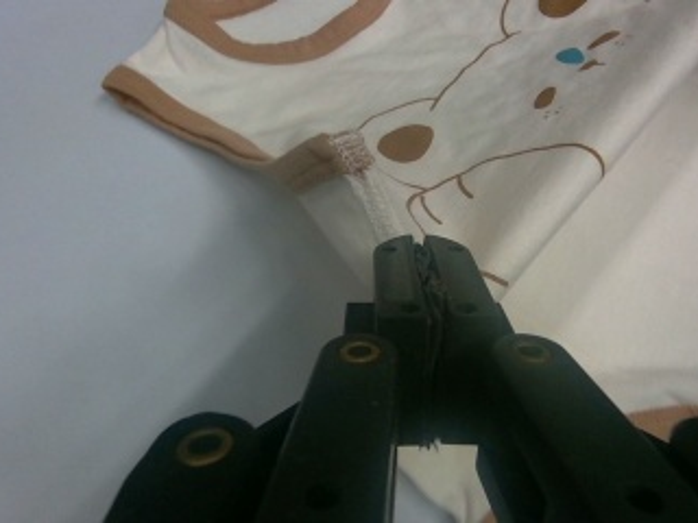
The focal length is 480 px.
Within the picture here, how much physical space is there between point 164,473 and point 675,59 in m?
0.195

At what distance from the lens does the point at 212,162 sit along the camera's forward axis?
0.196 meters

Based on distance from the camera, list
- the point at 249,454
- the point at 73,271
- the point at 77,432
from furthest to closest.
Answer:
the point at 73,271 → the point at 77,432 → the point at 249,454

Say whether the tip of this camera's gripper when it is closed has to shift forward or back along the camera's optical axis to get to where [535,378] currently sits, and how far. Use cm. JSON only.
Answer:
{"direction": "back", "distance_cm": 4.7}

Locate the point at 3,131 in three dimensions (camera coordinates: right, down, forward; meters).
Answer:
(-0.139, -0.052, 0.197)

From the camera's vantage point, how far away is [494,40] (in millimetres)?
230

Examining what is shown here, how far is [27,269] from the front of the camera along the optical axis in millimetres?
175

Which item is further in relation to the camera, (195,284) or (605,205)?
(605,205)

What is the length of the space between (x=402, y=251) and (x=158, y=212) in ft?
0.391

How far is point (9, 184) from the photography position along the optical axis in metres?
0.188

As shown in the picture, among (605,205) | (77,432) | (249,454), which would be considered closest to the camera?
(249,454)

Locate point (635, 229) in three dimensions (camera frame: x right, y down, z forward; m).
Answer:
(0.121, -0.013, 0.193)

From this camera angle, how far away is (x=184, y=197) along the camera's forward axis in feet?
0.620

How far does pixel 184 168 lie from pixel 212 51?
64 millimetres

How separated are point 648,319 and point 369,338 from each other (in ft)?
0.504

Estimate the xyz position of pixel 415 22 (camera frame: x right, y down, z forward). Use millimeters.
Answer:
(33, -119, 233)

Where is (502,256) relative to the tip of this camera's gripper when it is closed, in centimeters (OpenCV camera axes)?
(3.1, -0.9, 2.8)

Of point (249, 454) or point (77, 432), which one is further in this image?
point (77, 432)

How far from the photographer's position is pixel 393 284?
0.292ft

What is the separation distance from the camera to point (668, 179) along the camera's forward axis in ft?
0.671

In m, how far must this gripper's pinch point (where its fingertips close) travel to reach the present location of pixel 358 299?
0.064

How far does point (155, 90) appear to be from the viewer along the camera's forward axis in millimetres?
208

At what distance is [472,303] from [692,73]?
23.8 centimetres

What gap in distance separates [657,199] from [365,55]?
147 millimetres

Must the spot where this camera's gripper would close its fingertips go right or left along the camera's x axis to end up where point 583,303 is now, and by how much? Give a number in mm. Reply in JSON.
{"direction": "right", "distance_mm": 76}

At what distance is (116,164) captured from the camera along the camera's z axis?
0.193 metres

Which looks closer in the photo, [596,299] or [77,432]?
[77,432]
